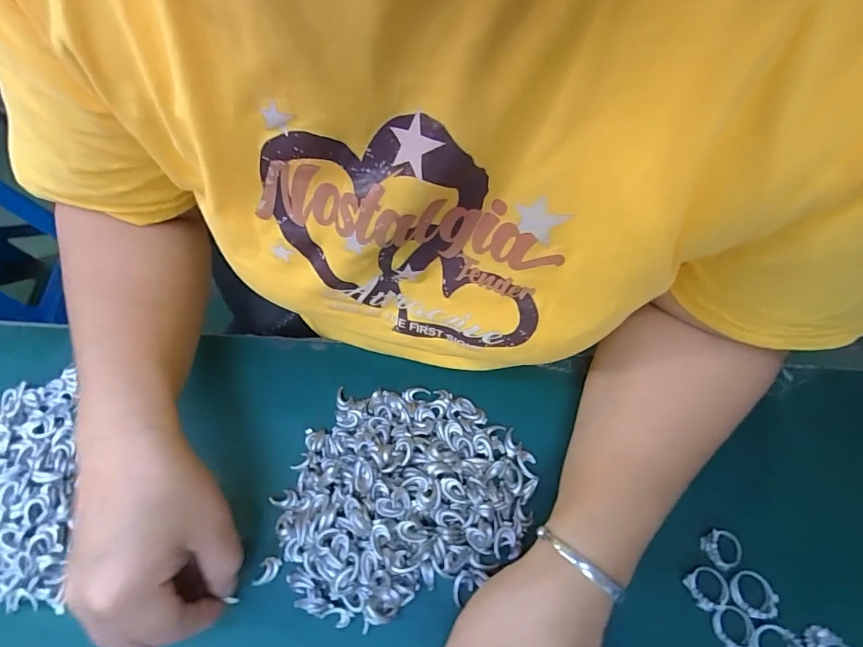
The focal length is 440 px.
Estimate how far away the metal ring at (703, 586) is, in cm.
25.9
